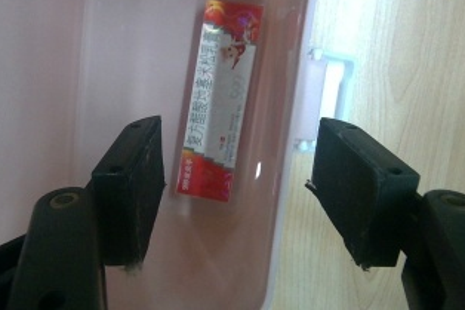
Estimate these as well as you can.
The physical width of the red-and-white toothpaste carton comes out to 4 centimeters.
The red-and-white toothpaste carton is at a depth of 23 centimeters.
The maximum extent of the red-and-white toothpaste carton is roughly 14 centimeters.
